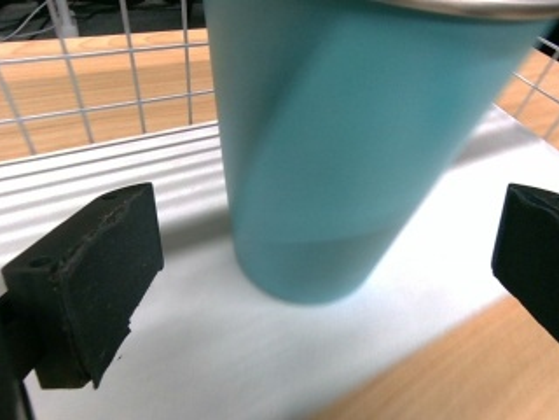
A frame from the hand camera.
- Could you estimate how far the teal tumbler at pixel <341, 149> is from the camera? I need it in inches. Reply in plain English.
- The teal tumbler at pixel <341, 149> appears at a camera distance of 3.6 inches.
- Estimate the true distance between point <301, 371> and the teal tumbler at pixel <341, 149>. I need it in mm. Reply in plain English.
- The vector from point <301, 371> to the teal tumbler at pixel <341, 149> has a length of 91 millimeters.
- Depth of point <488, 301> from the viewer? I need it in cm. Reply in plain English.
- Point <488, 301> lies at roughly 17.4 centimeters from the camera.
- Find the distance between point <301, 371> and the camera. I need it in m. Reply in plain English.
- From the viewpoint of this photo, point <301, 371> is 0.142 meters away.
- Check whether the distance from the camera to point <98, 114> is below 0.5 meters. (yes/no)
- Yes
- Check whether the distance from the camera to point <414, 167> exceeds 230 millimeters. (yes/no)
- No
